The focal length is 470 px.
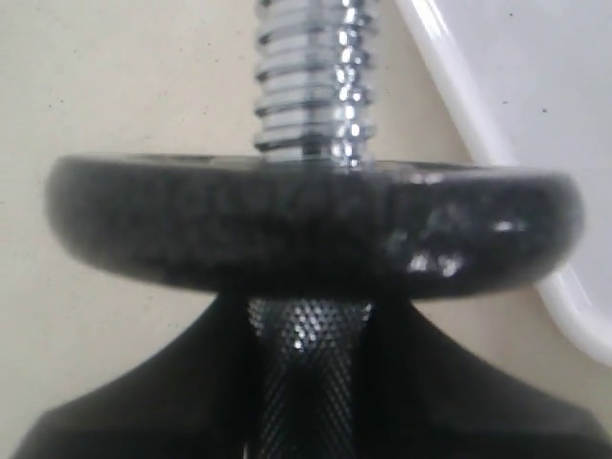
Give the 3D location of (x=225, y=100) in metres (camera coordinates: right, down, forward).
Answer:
(-0.040, -0.055, 0.239)

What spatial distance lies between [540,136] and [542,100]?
1.8 centimetres

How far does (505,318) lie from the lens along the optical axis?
0.191m

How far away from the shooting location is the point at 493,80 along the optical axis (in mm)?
225

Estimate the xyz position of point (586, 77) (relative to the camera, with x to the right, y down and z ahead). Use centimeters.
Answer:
(13.1, -6.0, 22.0)

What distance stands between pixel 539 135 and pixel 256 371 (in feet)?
0.597

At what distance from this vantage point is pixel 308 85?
0.280 feet

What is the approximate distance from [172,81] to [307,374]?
200 mm

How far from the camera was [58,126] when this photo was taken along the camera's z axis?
245 millimetres

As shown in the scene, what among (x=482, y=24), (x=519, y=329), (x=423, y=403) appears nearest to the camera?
(x=423, y=403)

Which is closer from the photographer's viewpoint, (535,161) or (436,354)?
(436,354)

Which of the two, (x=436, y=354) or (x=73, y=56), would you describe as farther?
(x=73, y=56)

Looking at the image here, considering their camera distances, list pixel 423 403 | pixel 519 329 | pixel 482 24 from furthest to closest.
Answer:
pixel 482 24
pixel 519 329
pixel 423 403

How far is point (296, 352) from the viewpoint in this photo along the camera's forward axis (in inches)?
3.32

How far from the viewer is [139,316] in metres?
0.210

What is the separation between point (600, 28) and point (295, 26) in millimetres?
208

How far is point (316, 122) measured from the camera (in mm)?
85

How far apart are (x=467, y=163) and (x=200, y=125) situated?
12.9 cm

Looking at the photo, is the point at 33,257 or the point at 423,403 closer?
the point at 423,403

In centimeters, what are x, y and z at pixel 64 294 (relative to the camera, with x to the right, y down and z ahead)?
(-10.9, 3.9, 21.7)

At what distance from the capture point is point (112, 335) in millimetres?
208

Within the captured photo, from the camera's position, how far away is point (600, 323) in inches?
7.36

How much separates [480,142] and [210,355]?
17.7 cm
